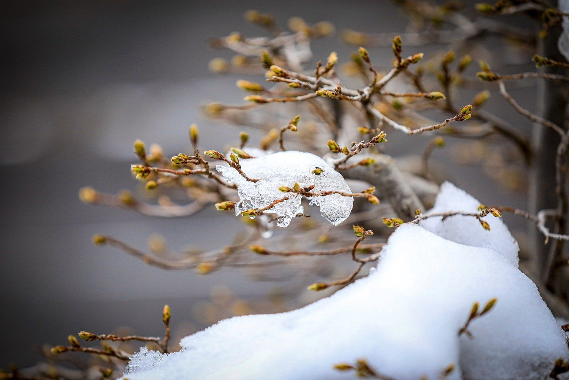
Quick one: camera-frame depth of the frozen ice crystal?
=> 17.9 cm.
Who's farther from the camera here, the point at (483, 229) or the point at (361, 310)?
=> The point at (483, 229).
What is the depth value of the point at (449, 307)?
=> 14.9 cm.
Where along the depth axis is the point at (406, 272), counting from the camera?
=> 16.0 cm.
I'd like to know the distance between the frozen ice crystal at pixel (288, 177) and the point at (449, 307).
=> 8.2 cm.
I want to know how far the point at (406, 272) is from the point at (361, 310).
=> 2.4 cm.
